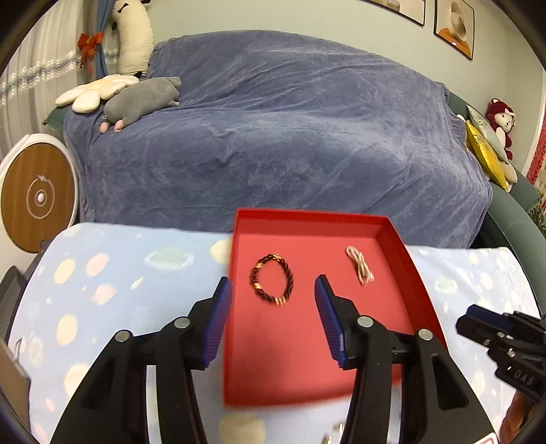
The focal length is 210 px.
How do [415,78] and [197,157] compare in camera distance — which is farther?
[415,78]

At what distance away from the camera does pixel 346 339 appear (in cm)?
6.7

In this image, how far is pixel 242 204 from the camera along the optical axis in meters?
0.762

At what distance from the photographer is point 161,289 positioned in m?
0.234

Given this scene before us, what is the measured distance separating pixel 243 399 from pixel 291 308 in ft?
0.394

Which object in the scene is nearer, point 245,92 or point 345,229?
point 345,229

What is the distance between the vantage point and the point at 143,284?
234mm

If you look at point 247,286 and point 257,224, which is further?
point 257,224

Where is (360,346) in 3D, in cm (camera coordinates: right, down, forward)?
(3.1, 4.2, 6.3)

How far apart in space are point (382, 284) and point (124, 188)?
36.84 inches

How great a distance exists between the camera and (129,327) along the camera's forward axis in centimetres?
18.9

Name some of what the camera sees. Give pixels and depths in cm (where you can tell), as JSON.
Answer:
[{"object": "blue-grey blanket", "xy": [273, 137], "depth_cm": 66.8}, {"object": "dark beaded bracelet", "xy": [272, 283]}, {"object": "pink-white folded chain", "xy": [358, 265]}, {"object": "red tray", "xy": [392, 236], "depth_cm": 29.1}]

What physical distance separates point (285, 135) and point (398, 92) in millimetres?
884

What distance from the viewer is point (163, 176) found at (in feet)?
2.298

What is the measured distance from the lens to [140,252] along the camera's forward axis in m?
0.270

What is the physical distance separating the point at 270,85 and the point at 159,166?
2.117ft

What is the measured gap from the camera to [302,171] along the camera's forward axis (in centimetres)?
69.6

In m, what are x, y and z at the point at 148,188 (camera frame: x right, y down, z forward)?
(-0.498, -0.165, 0.722)
